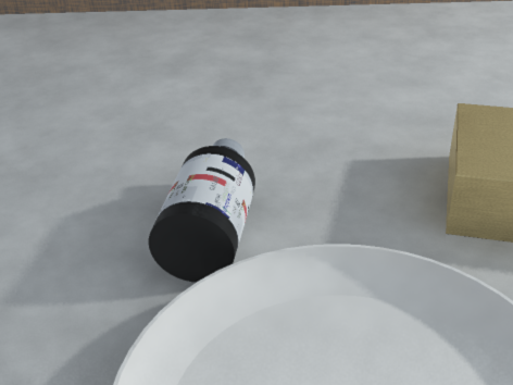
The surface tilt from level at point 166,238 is 90°.
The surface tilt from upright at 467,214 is 0°.
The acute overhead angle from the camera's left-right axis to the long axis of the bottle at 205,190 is 81°.
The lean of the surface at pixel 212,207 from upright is 62°.
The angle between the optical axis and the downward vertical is 56°.
